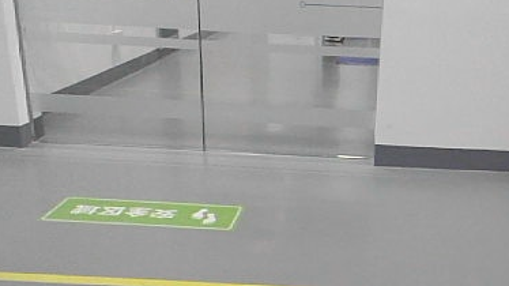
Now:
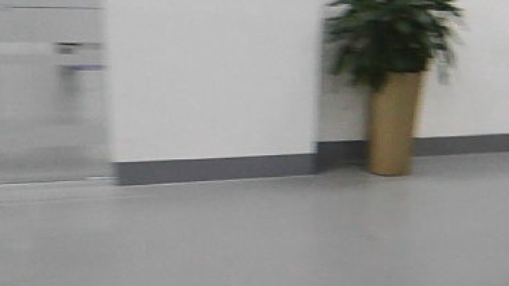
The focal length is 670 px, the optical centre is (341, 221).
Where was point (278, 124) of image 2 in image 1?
out of view
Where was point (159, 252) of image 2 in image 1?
[403, 225]
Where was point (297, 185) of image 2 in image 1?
out of view
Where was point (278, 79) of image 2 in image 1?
out of view
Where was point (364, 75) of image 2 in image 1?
out of view
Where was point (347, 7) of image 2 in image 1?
out of view
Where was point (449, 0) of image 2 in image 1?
out of view
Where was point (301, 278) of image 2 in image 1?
out of view
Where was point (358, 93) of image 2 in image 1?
out of view
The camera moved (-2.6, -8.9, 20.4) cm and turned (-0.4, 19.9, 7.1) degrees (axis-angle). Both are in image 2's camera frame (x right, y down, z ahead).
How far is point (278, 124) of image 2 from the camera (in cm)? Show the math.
In image 1: out of view, so can't triangulate
Depth by eye: about 333.9 cm
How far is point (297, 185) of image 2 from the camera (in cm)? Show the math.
In image 1: out of view, so can't triangulate
Depth by eye: about 326.9 cm
